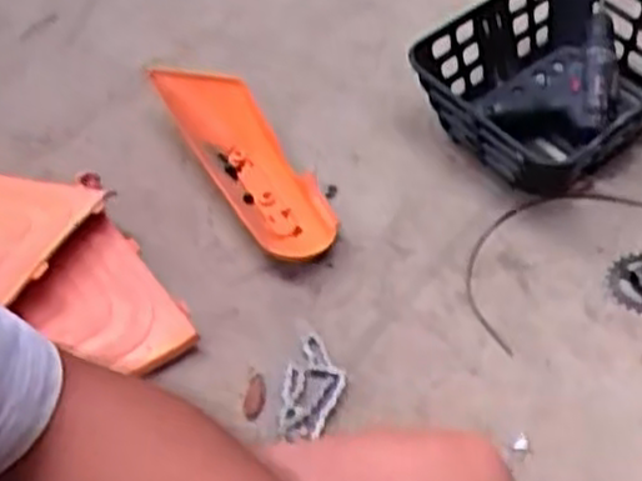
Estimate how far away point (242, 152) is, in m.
1.115
